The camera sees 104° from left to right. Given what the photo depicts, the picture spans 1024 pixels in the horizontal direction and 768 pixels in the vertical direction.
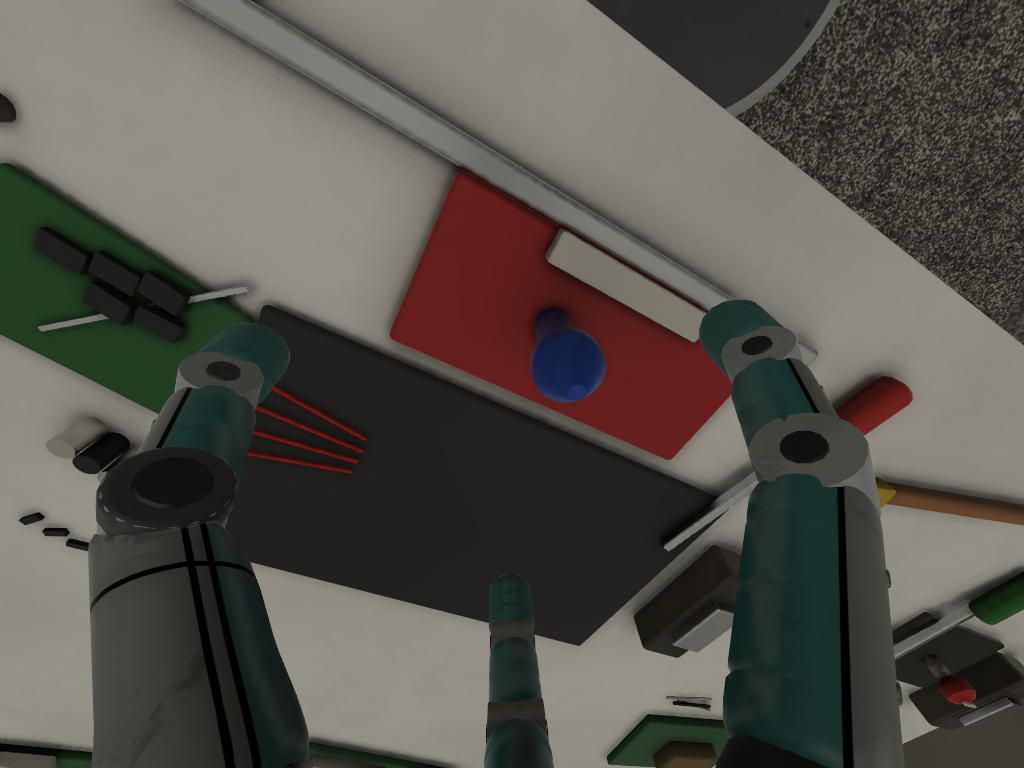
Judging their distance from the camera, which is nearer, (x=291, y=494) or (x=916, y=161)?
(x=291, y=494)

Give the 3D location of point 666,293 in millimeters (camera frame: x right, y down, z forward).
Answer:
(108, -63, 280)

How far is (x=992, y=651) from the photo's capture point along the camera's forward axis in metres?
0.61

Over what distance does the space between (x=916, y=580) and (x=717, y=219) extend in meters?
0.59

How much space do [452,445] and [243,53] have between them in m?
0.30

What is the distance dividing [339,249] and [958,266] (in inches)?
61.98

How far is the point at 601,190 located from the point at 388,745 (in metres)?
0.91

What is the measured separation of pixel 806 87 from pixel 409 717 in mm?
1448

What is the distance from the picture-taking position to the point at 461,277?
0.928 feet

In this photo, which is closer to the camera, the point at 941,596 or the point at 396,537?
the point at 396,537

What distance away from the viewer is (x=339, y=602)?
490 millimetres

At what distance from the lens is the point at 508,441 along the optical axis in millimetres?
367

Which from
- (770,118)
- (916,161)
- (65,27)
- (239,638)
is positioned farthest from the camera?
(916,161)

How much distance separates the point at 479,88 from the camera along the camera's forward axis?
244 mm

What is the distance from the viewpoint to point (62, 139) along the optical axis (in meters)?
0.25

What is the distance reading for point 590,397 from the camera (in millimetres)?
338

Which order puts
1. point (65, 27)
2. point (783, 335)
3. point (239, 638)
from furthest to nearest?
point (65, 27) → point (783, 335) → point (239, 638)

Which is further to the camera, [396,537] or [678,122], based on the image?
[396,537]

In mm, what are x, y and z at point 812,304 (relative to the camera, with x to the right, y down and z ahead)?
(244, -65, 326)

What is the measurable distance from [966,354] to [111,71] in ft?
2.19

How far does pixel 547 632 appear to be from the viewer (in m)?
0.53

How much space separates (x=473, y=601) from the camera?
48.6 cm

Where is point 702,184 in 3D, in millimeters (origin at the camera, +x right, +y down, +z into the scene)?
(132, -138, 277)
